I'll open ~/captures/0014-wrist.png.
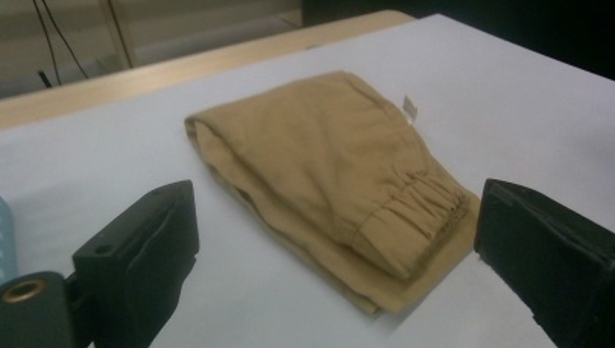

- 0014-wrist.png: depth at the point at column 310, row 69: 400 mm.
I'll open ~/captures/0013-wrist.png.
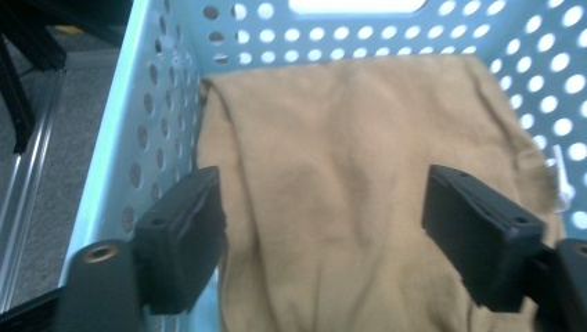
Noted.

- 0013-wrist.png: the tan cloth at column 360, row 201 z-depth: 153 mm.
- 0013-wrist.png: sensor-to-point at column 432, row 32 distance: 187 mm.
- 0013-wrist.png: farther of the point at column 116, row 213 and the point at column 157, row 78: The point at column 157, row 78.
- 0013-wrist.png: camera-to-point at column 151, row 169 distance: 112 mm.
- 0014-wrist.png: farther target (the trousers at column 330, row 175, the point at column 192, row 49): The point at column 192, row 49.
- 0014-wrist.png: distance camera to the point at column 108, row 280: 60 mm.
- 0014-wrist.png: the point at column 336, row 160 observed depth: 249 mm.
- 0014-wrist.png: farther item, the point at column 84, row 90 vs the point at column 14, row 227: The point at column 84, row 90.
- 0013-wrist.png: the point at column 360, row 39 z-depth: 188 mm.
